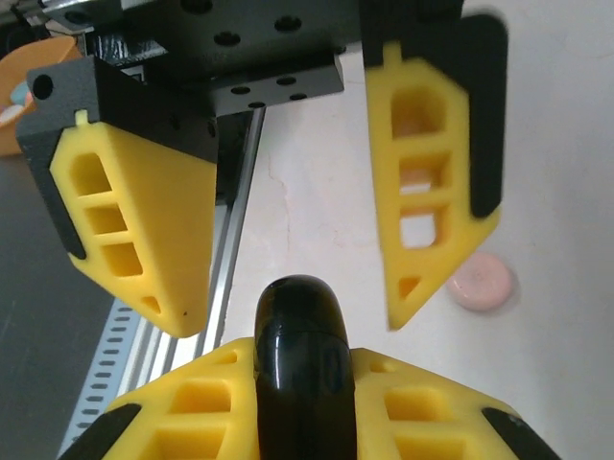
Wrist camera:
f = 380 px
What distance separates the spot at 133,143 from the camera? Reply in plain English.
The camera is separated from the spot at 133,143 by 9.3 cm.

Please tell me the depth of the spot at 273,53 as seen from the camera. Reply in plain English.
Seen from the camera, the spot at 273,53 lies at a depth of 10.7 cm.

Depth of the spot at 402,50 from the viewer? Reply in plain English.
The spot at 402,50 is at a depth of 7.6 cm.

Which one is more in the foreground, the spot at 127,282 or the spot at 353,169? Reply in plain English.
Out of the spot at 127,282 and the spot at 353,169, closest to the camera is the spot at 127,282.

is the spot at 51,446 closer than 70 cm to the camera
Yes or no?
Yes.

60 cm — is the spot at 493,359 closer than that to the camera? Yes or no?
Yes.

